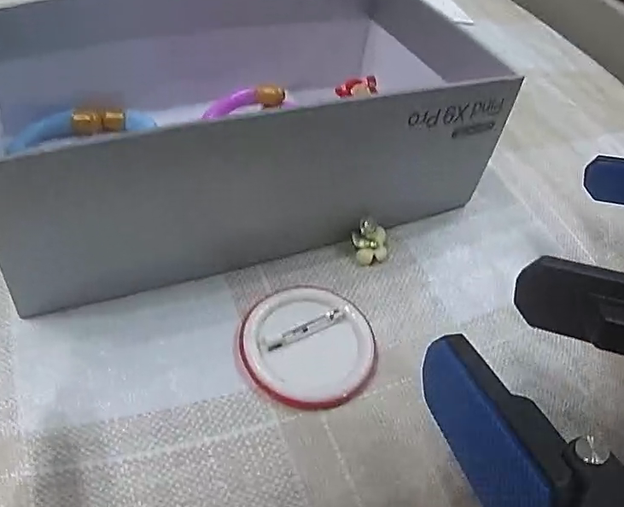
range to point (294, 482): 0.133m.
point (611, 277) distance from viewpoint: 0.109m.
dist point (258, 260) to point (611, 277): 0.112m.
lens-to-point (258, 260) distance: 0.177m.
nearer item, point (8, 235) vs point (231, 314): Point (8, 235).
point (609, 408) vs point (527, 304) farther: Point (609, 408).
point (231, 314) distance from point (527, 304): 0.089m.
